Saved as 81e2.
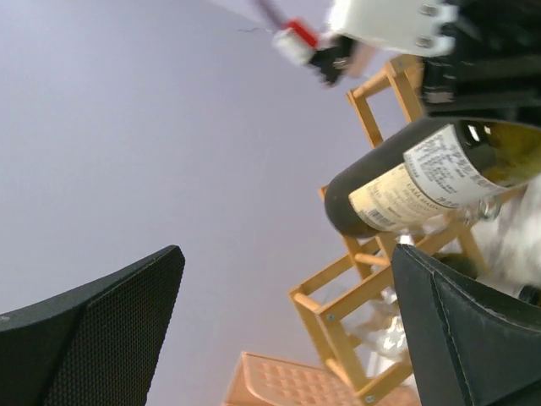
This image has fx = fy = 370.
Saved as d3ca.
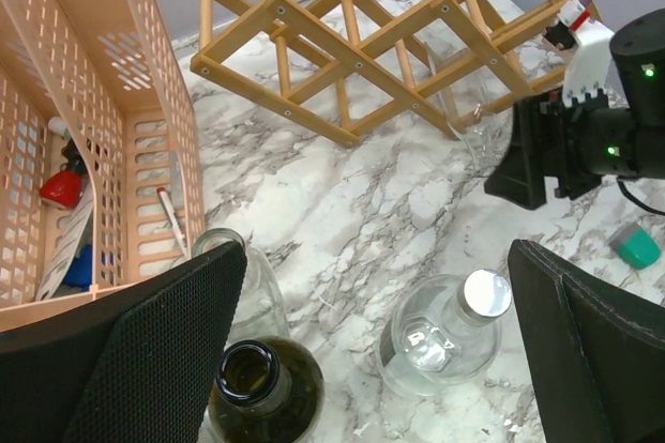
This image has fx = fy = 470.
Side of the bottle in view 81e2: right.
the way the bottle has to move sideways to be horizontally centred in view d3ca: left.
